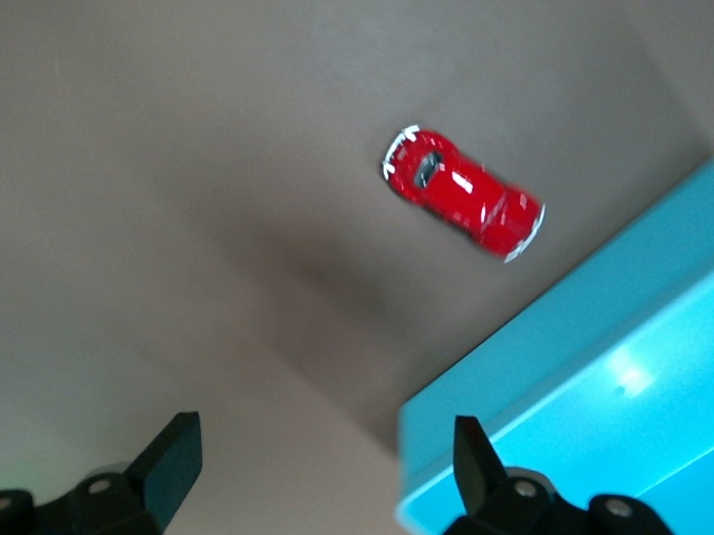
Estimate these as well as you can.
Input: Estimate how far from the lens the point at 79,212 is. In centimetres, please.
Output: approximately 29.7 centimetres
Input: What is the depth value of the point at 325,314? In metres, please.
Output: approximately 0.324 metres
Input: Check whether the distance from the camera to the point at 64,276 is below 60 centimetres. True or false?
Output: true
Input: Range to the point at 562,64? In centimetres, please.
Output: approximately 27.7 centimetres
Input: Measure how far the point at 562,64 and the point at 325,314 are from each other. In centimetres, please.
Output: approximately 23.4 centimetres
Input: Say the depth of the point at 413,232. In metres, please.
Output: approximately 0.309 metres
